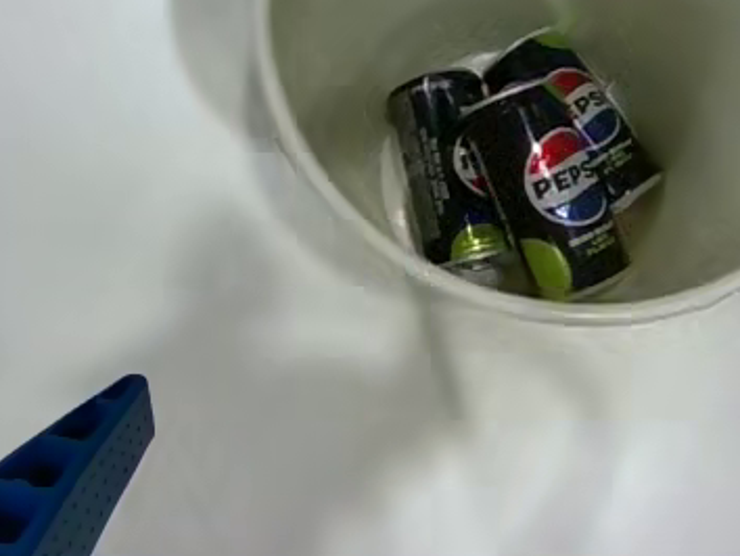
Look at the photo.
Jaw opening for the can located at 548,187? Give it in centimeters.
5.1 cm
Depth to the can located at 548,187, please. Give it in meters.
0.384 m
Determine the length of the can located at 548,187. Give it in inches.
4.0 in
